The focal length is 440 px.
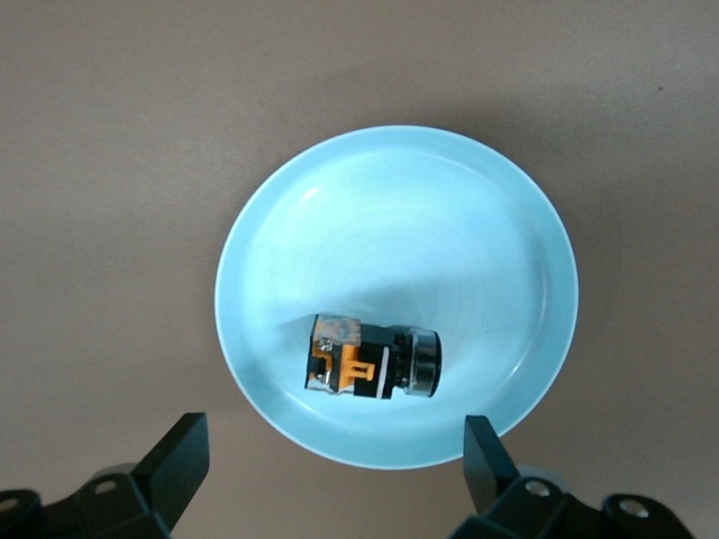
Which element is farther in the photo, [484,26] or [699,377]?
[699,377]

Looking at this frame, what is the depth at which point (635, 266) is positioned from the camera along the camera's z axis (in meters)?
0.239

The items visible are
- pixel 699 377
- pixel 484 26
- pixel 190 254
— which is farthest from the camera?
pixel 699 377

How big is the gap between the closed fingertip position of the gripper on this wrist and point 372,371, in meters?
0.051

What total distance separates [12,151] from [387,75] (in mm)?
195

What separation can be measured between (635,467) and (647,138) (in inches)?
7.84

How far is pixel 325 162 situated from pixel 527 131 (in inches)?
4.09

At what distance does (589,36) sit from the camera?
209mm

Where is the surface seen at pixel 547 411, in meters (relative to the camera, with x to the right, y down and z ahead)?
(0.111, 0.083, 0.261)

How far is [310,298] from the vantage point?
0.772 ft

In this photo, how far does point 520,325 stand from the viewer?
0.237 meters

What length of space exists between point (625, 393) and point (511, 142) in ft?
0.541

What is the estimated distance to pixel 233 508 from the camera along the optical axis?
0.911ft

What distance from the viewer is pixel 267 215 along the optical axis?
8.55 inches

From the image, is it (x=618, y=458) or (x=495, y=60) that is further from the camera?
(x=618, y=458)

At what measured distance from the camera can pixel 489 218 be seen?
8.70 inches

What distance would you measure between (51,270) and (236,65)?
0.151 m

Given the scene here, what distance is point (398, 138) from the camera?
8.11 inches

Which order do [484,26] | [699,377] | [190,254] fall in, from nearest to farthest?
1. [484,26]
2. [190,254]
3. [699,377]

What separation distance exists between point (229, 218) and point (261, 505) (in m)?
0.184

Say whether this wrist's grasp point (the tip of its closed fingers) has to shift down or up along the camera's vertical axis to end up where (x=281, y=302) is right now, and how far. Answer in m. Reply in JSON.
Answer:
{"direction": "up", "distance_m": 0.047}

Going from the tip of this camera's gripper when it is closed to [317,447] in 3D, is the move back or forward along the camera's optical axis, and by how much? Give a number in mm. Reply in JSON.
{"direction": "forward", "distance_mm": 79}

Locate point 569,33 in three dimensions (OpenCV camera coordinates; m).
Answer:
(0.100, -0.117, 0.209)

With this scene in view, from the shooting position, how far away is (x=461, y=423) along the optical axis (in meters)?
0.251

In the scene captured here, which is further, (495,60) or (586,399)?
(586,399)

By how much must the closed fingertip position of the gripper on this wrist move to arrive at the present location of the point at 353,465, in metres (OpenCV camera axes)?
(0.005, 0.046, 0.080)

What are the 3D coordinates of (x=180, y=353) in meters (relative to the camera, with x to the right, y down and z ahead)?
(-0.105, 0.045, 0.250)
